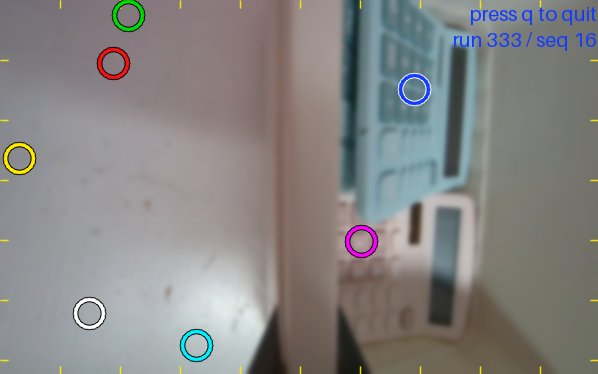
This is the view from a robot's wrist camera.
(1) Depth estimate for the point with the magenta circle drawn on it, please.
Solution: 193 millimetres
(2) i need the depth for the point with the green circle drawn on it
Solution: 168 millimetres
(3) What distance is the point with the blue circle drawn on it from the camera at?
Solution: 141 millimetres
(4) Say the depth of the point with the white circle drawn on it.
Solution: 189 millimetres
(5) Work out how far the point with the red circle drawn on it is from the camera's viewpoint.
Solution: 171 millimetres
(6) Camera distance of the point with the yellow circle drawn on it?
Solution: 165 millimetres
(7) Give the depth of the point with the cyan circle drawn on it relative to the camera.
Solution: 213 millimetres
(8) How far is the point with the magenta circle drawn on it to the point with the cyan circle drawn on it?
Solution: 147 millimetres
